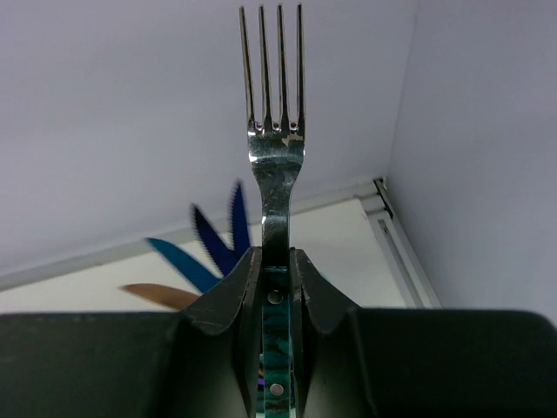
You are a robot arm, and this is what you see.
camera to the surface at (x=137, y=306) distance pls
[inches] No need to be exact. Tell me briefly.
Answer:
The camera sees the surface at (x=137, y=306) at a depth of 18 inches.
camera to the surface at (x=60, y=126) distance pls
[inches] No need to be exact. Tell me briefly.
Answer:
The camera sees the surface at (x=60, y=126) at a depth of 14 inches.
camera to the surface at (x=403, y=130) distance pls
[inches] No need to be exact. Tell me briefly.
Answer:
The camera sees the surface at (x=403, y=130) at a depth of 17 inches.
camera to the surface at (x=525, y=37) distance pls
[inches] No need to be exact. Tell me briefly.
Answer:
The camera sees the surface at (x=525, y=37) at a depth of 9 inches.
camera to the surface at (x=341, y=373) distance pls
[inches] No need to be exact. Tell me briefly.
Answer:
The camera sees the surface at (x=341, y=373) at a depth of 2 inches.
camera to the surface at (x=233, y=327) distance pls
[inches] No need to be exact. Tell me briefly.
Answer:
The camera sees the surface at (x=233, y=327) at a depth of 3 inches.
